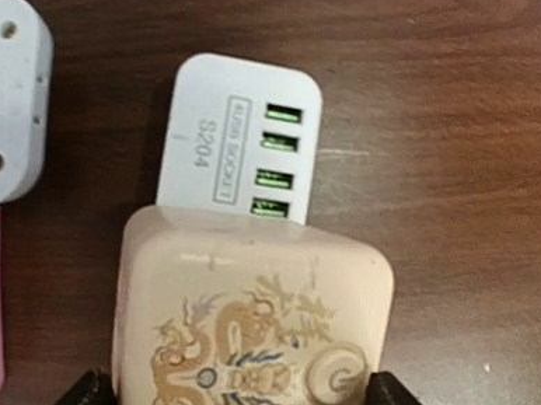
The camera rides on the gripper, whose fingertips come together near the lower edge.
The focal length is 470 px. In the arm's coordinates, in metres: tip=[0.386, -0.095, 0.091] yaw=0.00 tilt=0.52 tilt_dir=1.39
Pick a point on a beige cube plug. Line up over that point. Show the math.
Beige cube plug: at (252, 321)
Spot straight below the gripper: (240, 396)
Offset right in the image ~ 0.002 m
Offset up in the image ~ 0.020 m
Image right, in the arm's axes = (cos(yaw), sin(yaw)) = (cos(0.00), sin(0.00)) = (1.000, 0.000)
Image up, in the arm's axes = (-sin(yaw), cos(yaw)) = (0.000, 1.000)
Move = offset right * image right + offset up * image up = 0.002 * (1.000, 0.000) + 0.020 * (0.000, 1.000) = (0.002, 0.020) m
New position = tip + move = (0.386, -0.095) + (0.002, 0.020) = (0.388, -0.075) m
Length of the move = sqrt(0.002**2 + 0.020**2) = 0.02010 m
Lined up before the move (within 0.02 m)? 0.02010 >= 0.02, so no
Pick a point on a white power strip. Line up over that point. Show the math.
White power strip: at (243, 128)
Spot straight below the gripper: (240, 396)
Offset right in the image ~ 0.006 m
Offset up in the image ~ 0.065 m
Image right, in the arm's axes = (cos(yaw), sin(yaw)) = (cos(0.00), sin(0.00)) = (1.000, 0.000)
Image up, in the arm's axes = (-sin(yaw), cos(yaw)) = (0.000, 1.000)
Move = offset right * image right + offset up * image up = 0.006 * (1.000, 0.000) + 0.065 * (0.000, 1.000) = (0.006, 0.065) m
New position = tip + move = (0.386, -0.095) + (0.006, 0.065) = (0.392, -0.030) m
Length of the move = sqrt(0.006**2 + 0.065**2) = 0.065 m
Lined up before the move (within 0.02 m)? 0.065 >= 0.02, so no
